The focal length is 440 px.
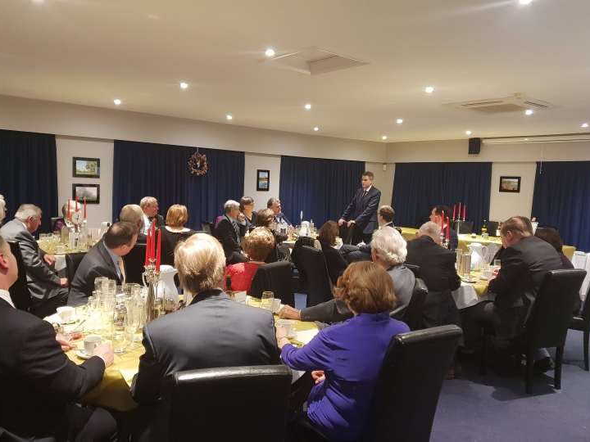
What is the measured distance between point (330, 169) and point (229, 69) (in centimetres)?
752

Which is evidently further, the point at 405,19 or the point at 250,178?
the point at 250,178

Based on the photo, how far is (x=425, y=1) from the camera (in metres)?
2.94

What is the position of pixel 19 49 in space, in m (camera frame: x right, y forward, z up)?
(-2.77, 4.33, 1.73)

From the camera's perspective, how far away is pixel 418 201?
1235 cm

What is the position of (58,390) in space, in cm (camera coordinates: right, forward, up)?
(-88, 161, -63)

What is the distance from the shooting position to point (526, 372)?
12.6 ft

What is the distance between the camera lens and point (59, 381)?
5.24 feet

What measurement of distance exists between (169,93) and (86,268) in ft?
13.2

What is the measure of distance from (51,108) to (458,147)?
30.4ft

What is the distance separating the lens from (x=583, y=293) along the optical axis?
7061 millimetres

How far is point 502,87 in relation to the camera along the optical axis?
17.7ft

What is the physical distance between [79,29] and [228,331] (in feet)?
10.9

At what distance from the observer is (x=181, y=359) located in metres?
1.60

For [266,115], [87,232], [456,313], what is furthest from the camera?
[266,115]

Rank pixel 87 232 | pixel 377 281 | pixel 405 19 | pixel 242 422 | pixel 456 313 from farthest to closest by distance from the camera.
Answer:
pixel 87 232, pixel 456 313, pixel 405 19, pixel 377 281, pixel 242 422

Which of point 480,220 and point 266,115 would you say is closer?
point 266,115

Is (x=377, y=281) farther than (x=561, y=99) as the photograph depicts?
No

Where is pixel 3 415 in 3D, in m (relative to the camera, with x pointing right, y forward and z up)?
(-1.07, 1.58, -0.71)

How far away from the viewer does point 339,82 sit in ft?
17.4

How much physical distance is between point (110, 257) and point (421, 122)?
6.91m

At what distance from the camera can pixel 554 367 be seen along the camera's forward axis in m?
4.28

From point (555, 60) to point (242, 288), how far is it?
3.56 m
